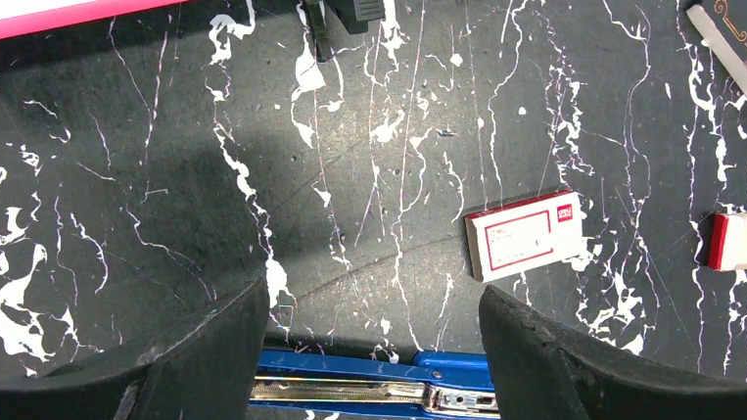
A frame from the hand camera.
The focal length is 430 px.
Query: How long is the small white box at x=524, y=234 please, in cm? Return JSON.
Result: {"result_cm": 7.1}
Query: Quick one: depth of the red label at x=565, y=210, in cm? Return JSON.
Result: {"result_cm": 24.7}
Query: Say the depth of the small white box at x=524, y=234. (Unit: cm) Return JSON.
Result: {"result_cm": 24.4}
